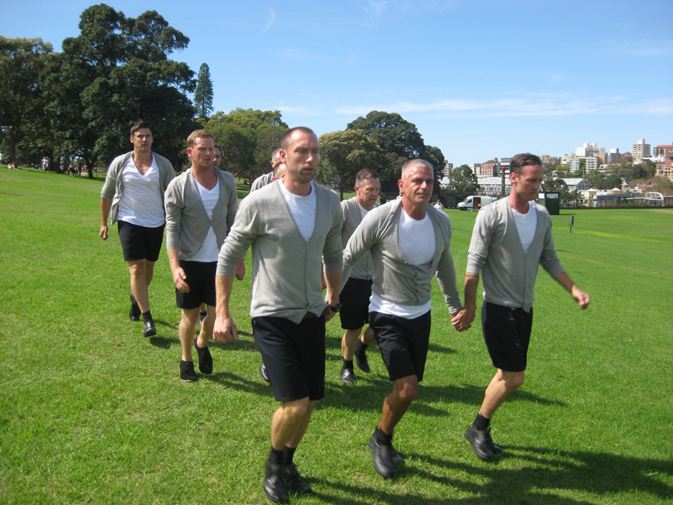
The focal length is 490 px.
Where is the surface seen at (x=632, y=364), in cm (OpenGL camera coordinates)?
(436, -164, -717)

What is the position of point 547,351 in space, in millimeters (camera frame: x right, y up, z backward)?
(3180, -1487, -7355)

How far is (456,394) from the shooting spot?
528 cm

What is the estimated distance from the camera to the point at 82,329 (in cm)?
591

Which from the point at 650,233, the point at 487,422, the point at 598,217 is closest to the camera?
the point at 487,422

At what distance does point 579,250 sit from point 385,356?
1012 inches

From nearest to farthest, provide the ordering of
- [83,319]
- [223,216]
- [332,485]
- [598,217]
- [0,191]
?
[332,485]
[223,216]
[83,319]
[0,191]
[598,217]

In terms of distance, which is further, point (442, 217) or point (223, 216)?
point (223, 216)

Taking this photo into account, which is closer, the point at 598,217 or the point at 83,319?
the point at 83,319

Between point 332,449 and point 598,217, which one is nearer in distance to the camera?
point 332,449

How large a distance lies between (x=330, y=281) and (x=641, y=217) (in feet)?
257

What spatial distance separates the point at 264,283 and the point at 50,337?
3666 millimetres

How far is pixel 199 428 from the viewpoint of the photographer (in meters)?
4.01

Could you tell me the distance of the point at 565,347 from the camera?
7.62 meters

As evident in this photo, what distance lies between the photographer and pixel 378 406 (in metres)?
4.79

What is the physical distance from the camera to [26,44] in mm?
48625

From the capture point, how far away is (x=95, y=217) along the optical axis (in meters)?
16.9

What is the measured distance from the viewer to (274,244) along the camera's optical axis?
126 inches

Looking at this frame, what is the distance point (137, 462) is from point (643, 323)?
407 inches

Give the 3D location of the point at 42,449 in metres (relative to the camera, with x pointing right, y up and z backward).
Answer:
(-2.08, -1.39, -3.45)

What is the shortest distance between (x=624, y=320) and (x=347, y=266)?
351 inches

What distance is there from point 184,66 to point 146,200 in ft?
141

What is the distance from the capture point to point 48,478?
125 inches
